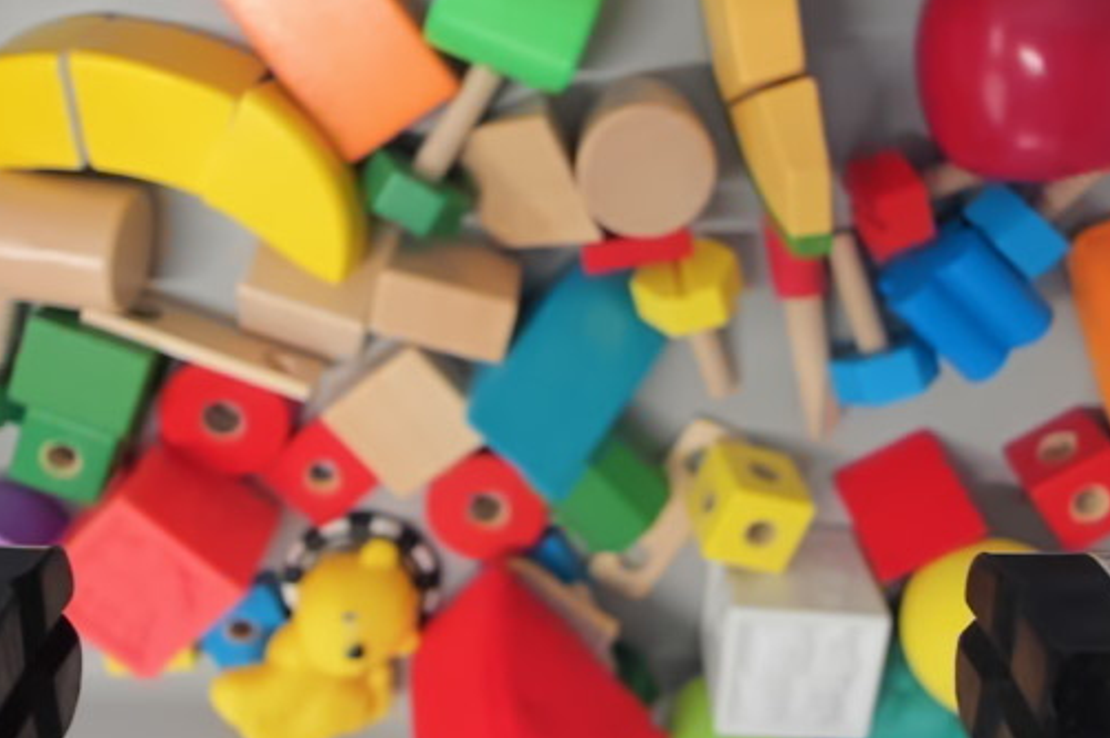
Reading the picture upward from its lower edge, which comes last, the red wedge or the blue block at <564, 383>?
the blue block
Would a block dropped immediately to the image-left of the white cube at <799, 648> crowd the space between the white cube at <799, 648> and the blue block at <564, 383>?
yes
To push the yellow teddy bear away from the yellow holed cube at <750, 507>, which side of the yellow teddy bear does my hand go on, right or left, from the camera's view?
right
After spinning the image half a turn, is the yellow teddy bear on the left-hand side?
no
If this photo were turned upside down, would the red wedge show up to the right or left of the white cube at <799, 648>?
right
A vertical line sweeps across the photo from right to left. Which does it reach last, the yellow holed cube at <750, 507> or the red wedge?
the red wedge
